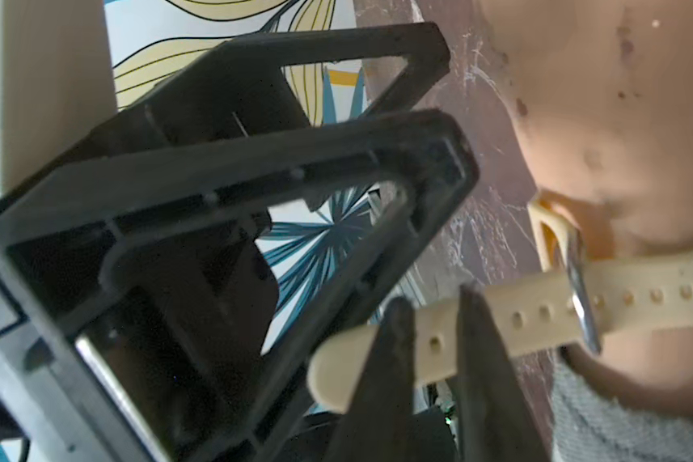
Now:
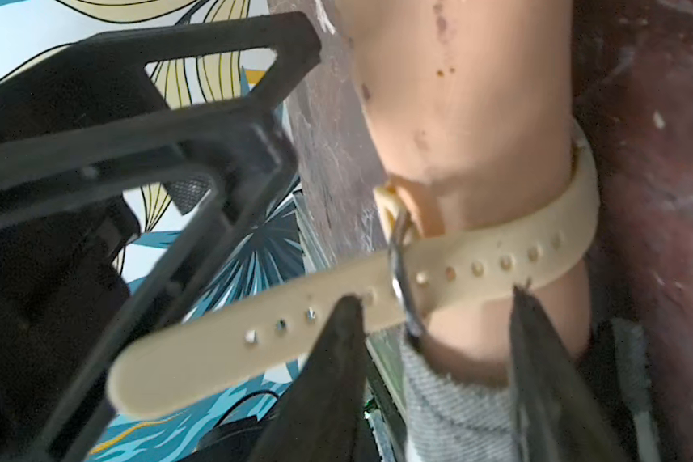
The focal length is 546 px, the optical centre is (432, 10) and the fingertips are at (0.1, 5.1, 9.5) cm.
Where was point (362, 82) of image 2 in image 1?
[517, 98]
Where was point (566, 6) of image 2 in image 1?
out of view
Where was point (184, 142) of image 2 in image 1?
[379, 150]
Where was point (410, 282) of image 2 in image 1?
[589, 303]
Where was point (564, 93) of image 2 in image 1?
out of view
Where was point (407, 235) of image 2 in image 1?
[581, 255]
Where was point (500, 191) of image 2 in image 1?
[678, 218]
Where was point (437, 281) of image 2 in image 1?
[614, 304]
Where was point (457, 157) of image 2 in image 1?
[634, 180]
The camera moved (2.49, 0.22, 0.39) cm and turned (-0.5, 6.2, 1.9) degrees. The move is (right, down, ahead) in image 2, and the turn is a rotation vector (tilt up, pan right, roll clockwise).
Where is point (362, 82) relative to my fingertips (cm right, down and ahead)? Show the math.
In image 1: (517, 98)
Lens distortion: small
Without the rotation = (517, 98) rotated by (0.5, -6.2, -1.9) degrees = (460, 90)
Shift in x = 460 - 362 = 98 px
Pixels from centre = 460 - 432 = 28 px
Depth = (focal length * move right - pixels from centre * move ahead) / shift = (546 * 2.49 - 28 * 0.39) / 98 = (1359.54 - 10.92) / 98 = 1348.62 / 98 = 13.8 cm
Right of the camera = (x - centre x) * depth / focal length = (362 - 432) * 13.8 / 546 = -1.8 cm
Down from the camera = (y - centre y) * depth / focal length = (82 - 10) * 13.8 / 546 = 1.8 cm
From the fingertips = (right, down, depth) - fingertips = (-1.8, 1.8, 13.8) - (0.1, 5.1, 9.5) = (-1.9, -3.3, 4.3) cm
Is that point where the fingertips would close? no
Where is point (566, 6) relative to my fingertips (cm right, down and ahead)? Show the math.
In image 1: out of view, so can't triangulate
Depth by eye ~ 11.0 cm
Right of the camera = (x - centre x) * depth / focal length = (566 - 432) * 11.0 / 546 = 2.7 cm
Down from the camera = (y - centre y) * depth / focal length = (6 - 10) * 11.0 / 546 = -0.1 cm
From the fingertips = (right, down, depth) - fingertips = (2.7, -0.1, 11.0) - (0.1, 5.1, 9.5) = (2.6, -5.2, 1.5) cm
Is that point where the fingertips would close? no
